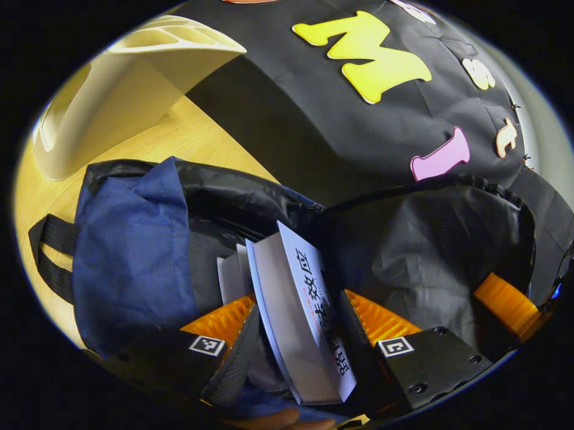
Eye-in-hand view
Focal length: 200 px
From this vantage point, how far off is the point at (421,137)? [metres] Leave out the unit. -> 0.393
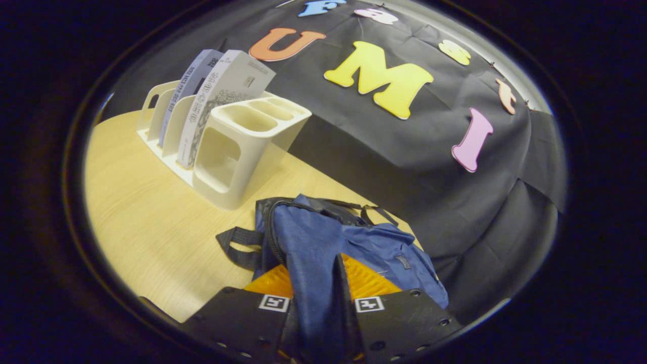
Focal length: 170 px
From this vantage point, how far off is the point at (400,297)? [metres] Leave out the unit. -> 0.062
